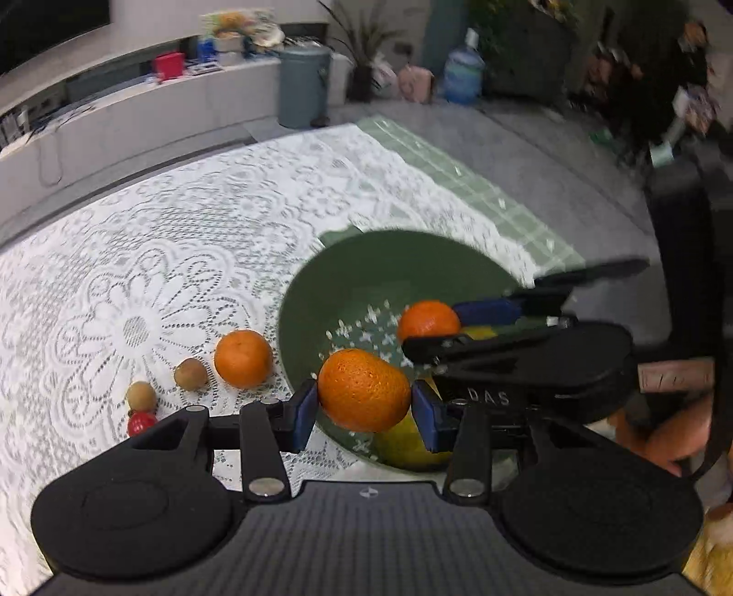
Input: Please report the distance between the lens and the point at column 152, row 156. Tell me briefly.
Output: It's 48.9 inches away.
Input: What depth does the camera see the point at column 621, row 120 at? Tell me briefly.
Output: That's 111.1 inches.
Input: Is it the point at column 177, row 453 or the point at column 537, row 573 that's closer to the camera? Tell me briefly.
Output: The point at column 537, row 573 is nearer.
Input: Can you tell how far the point at column 175, row 466 is from the camera? Tell me briefly.
Output: Estimated at 2.4 inches.
Input: Work out how far the point at column 135, row 294 is from the camera's viewpoint. Tell me briefly.
Output: It's 11.9 inches away.
Input: Depth to the point at column 330, row 486, please. Tell me briefly.
Output: I'd say 2.4 inches.
Input: What distance separates the point at column 537, row 573 from the point at column 330, row 486? Tell me briefly.
Output: Around 1.7 inches.
